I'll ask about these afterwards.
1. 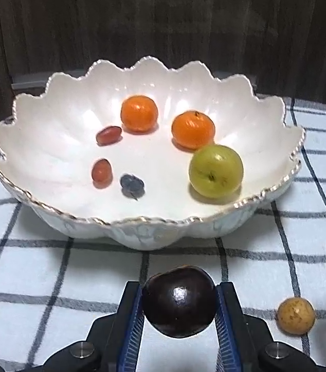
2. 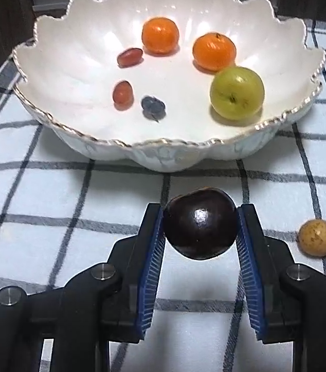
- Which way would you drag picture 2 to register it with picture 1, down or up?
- down
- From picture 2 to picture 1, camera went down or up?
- up
